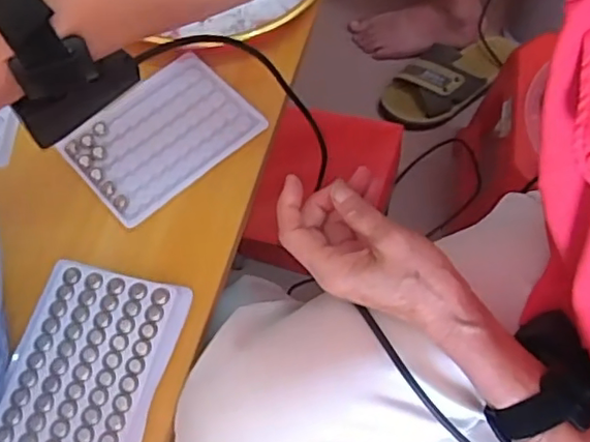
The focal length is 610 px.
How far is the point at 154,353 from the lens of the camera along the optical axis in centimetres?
37.7

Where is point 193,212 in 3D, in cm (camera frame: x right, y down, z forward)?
(-7.1, -0.6, 43.3)

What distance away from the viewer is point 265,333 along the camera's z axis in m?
0.378

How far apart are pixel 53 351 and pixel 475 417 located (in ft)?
0.901

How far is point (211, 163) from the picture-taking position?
0.446m

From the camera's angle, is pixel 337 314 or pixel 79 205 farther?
pixel 79 205

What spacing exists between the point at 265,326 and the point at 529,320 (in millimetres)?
177

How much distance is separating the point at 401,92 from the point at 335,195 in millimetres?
704

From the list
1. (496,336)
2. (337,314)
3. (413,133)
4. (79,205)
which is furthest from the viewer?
(413,133)

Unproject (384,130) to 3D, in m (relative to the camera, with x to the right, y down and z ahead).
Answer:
(0.138, -0.137, 0.944)

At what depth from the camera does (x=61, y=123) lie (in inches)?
13.67

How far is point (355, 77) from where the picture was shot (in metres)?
1.126

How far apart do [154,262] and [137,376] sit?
8.1cm

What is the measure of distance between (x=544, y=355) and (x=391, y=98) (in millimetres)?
731

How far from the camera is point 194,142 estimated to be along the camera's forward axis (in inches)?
17.98

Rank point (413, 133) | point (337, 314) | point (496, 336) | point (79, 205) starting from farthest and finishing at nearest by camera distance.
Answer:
1. point (413, 133)
2. point (79, 205)
3. point (337, 314)
4. point (496, 336)

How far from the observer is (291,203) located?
0.388 meters

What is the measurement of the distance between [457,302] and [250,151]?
0.620ft

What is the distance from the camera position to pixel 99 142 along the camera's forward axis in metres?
0.458

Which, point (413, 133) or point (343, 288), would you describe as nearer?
point (343, 288)

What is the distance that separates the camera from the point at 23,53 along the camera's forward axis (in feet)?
0.916

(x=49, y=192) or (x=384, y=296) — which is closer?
(x=384, y=296)

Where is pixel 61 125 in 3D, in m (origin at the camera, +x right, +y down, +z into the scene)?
(-0.131, -0.053, 0.348)
